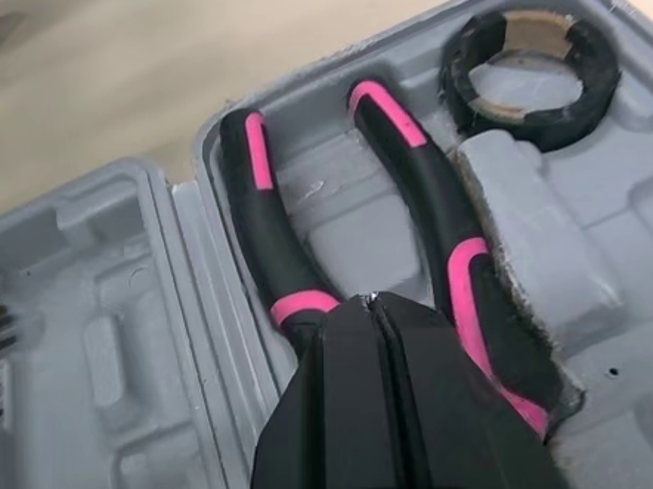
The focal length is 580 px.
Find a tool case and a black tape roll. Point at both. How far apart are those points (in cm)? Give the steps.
Tool case: at (145, 368), depth: about 14.8 cm
Black tape roll: at (566, 39), depth: about 15.9 cm
Offset in the image plane: about 14.4 cm
Depth offset = 15.9 - 14.8 = 1.1 cm
Straight-line distance = sqrt(offset in the image plane^2 + depth offset^2) = sqrt(14.4^2 + 1.1^2) = 14.4 cm
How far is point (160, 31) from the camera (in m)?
0.242
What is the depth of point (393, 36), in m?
0.166
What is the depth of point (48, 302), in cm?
16.9
